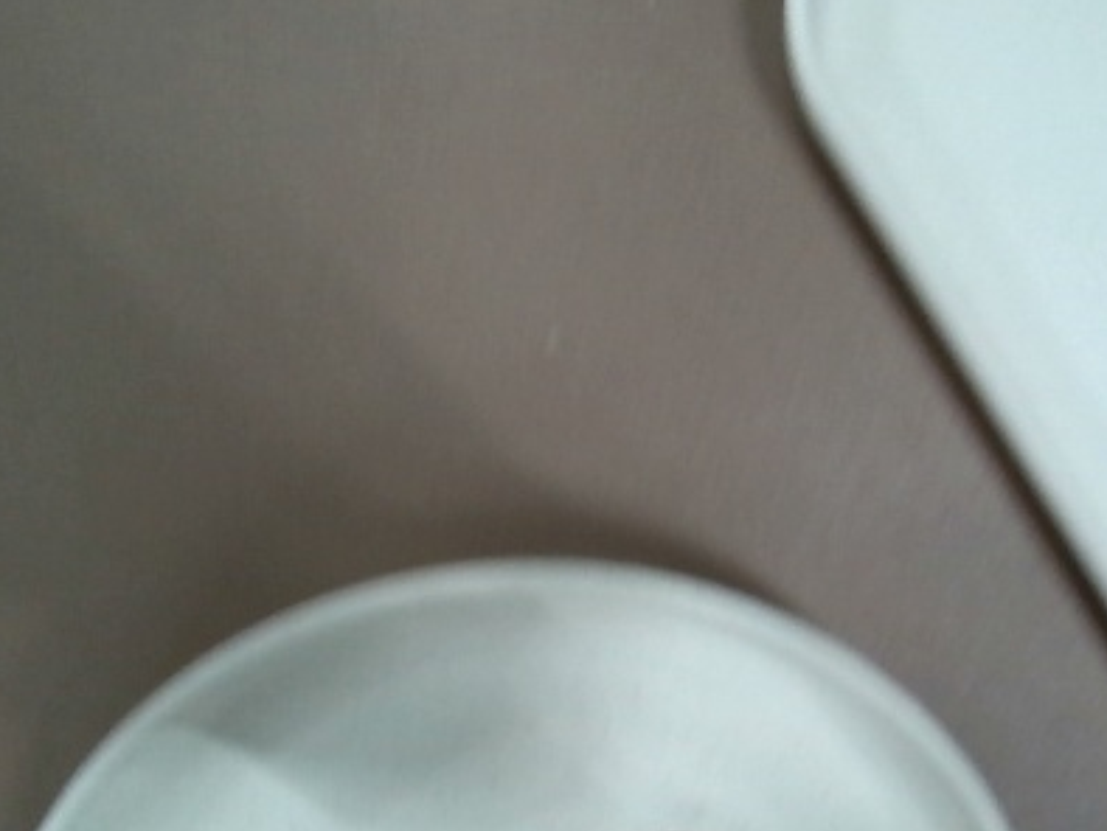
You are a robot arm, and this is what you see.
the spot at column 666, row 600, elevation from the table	1.7 cm
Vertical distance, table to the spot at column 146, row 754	2.5 cm
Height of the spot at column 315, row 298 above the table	0.0 cm
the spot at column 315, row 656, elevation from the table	1.6 cm
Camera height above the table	19.9 cm
